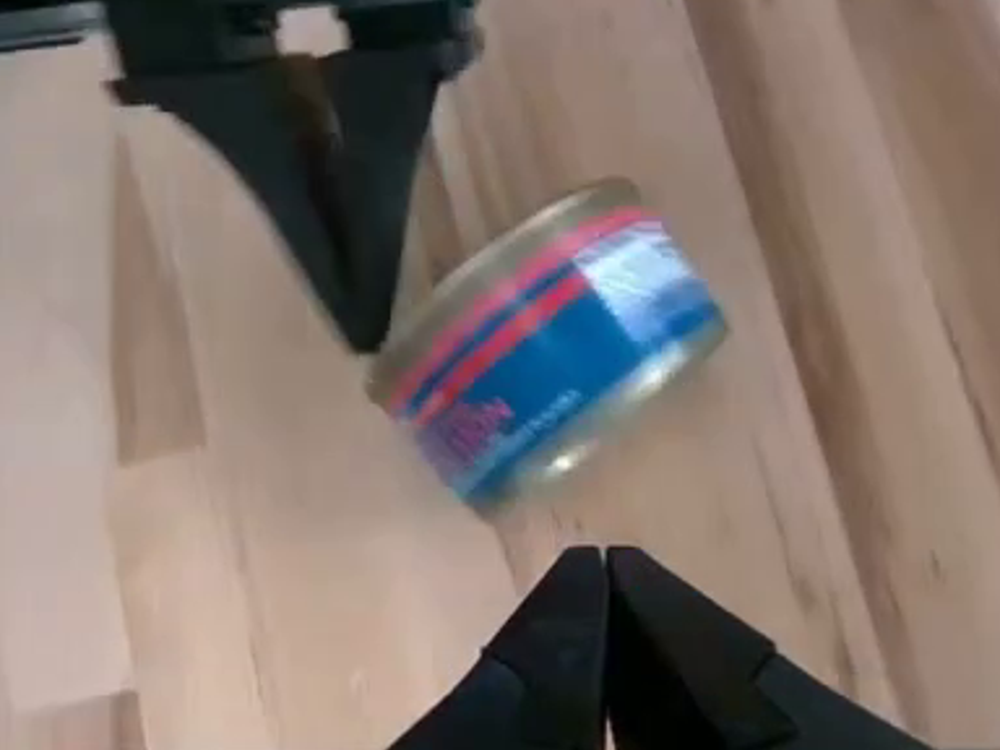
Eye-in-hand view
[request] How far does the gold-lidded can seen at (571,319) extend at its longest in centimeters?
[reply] close to 7.2 centimeters
